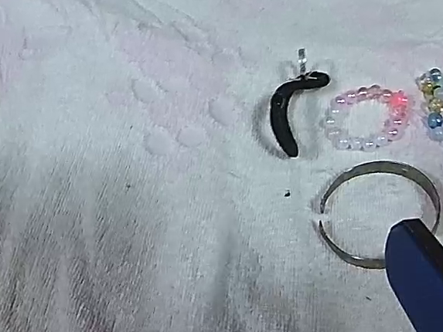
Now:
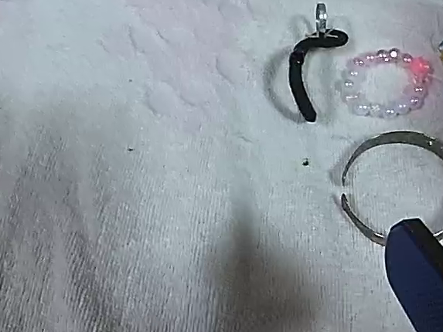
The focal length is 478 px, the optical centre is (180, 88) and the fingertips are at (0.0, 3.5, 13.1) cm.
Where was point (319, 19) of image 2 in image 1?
[300, 63]
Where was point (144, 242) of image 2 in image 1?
[136, 264]
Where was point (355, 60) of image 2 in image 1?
[337, 99]
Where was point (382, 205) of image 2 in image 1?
[357, 229]
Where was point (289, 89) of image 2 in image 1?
[271, 129]
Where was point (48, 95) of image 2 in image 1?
[59, 142]
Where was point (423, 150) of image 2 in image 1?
[400, 177]
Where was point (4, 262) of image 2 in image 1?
[16, 281]
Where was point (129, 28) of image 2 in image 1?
[131, 81]
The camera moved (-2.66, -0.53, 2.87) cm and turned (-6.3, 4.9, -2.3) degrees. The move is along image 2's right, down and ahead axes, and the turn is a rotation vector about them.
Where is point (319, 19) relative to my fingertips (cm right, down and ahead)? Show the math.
Same point in image 1: (300, 63)
Lens distortion: small
Corrected for the turn = (300, 63) rotated by (6.3, -4.9, 2.3) degrees = (260, 15)
Parallax in x = 260 - 319 = -59 px
Pixels from centre = 260 - 180 = 80 px
Depth = (focal length · move right - pixels from centre · move ahead) / parallax = (478 · (-2.66) - 80 · 2.87) / (-59) = (-1271.48 - 229.6) / (-59) = -1501.08 / (-59) = 25.4 cm
Right of the camera ≈ 7.7 cm
Down from the camera ≈ -3.8 cm
Offset = (right, down, depth) - fingertips = (7.7, -3.8, 25.4) - (0.0, 3.5, 13.1) = (7.7, -7.3, 12.3) cm
Would closing now pinch that exact spot? no
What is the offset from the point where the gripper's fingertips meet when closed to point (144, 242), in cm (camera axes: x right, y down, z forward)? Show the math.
Same point in image 1: (136, 264)
Lens distortion: large, but it has little effect on this depth
Corrected for the turn = (136, 264) rotated by (6.3, -4.9, 2.3) degrees = (91, 205)
Parallax in x = 91 - 144 = -53 px
Pixels from centre = 91 - 180 = -89 px
Depth = (focal length · move right - pixels from centre · move ahead) / parallax = (478 · (-2.66) - (-89) · 2.87) / (-53) = (-1271.48 - (-255.43)) / (-53) = -1016.05 / (-53) = 19.2 cm
Right of the camera ≈ -1.5 cm
Down from the camera ≈ 6.4 cm
Offset = (right, down, depth) - fingertips = (-1.5, 6.4, 19.2) - (0.0, 3.5, 13.1) = (-1.5, 2.9, 6.1) cm
Would closing now pinch that exact spot? no
